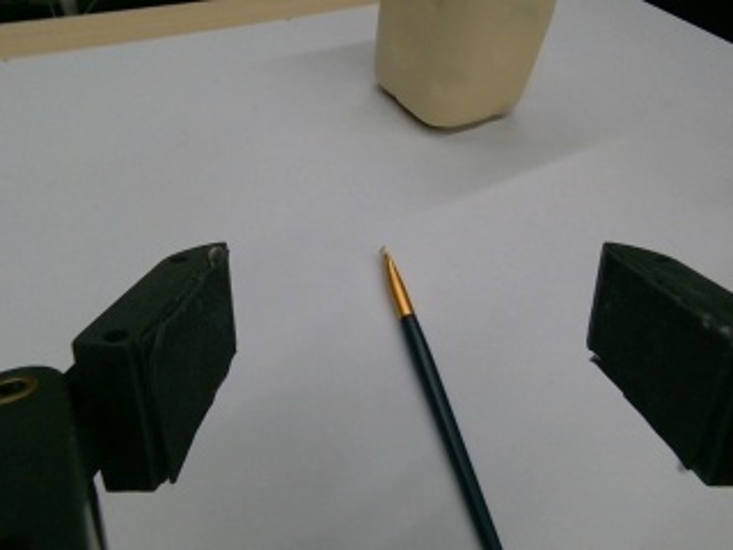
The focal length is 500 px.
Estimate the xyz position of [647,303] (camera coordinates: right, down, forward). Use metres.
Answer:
(0.049, 0.005, 0.084)

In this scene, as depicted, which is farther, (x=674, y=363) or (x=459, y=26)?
(x=459, y=26)

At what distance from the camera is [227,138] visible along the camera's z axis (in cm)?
28.3

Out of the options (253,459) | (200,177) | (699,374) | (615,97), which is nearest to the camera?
(699,374)

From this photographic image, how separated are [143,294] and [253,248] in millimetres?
147

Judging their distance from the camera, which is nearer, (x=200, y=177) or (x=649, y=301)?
(x=649, y=301)

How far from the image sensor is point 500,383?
0.197m

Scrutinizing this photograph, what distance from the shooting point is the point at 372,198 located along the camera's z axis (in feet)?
0.865

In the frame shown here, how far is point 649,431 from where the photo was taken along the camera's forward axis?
191 mm

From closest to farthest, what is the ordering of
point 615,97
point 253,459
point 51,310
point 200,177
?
point 253,459, point 51,310, point 200,177, point 615,97

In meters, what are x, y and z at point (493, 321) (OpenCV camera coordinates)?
(0.056, 0.021, 0.218)

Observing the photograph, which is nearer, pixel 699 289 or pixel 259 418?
pixel 699 289

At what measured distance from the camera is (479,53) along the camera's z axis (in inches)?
10.69

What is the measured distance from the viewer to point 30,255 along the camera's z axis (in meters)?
0.211

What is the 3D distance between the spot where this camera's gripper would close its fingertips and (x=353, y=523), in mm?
87

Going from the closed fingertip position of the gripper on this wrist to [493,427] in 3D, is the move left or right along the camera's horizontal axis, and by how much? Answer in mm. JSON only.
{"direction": "right", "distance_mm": 34}

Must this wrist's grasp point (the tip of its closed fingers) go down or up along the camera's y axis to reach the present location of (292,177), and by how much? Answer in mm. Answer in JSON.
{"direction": "up", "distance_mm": 58}

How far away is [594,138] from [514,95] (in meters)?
0.067

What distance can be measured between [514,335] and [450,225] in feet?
0.230

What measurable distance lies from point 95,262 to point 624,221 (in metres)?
0.271

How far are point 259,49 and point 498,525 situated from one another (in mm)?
337

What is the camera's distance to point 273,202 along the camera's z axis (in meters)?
0.252

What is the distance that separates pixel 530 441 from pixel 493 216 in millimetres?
125

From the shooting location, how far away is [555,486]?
172 mm

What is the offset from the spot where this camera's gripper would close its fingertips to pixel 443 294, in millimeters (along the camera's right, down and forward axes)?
(21, 2, 113)

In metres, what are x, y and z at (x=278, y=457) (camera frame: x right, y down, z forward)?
(-0.030, 0.061, 0.168)

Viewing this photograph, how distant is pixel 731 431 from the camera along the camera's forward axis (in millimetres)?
71
